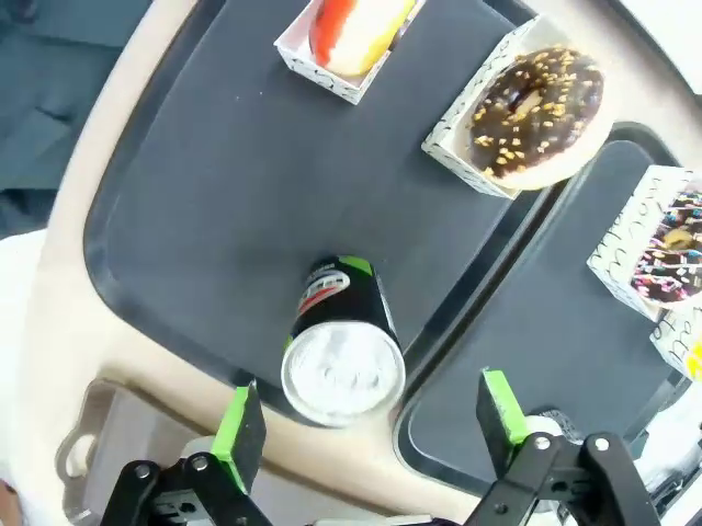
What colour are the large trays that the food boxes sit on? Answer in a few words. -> Dark grey
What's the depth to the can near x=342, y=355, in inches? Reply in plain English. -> Somewhere near 6.3 inches.
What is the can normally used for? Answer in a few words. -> Holding a drink
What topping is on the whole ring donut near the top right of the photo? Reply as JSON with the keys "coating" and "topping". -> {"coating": "dark brown glaze", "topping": "small golden bits"}
